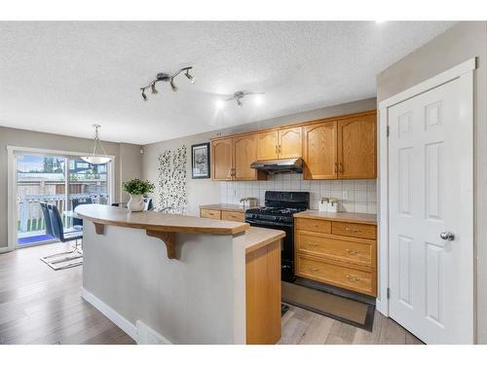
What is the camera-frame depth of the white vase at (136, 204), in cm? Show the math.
Edge pixels: (127, 203), (145, 203)
Actual size parallel to the image plane ≈ 16.1 cm
Apparent size = 145 - 127 = 18 px
Focal length ≈ 220 px
Depth = focal length · actual size / apparent size = 220 · 16.1 / 18 = 196.8 cm
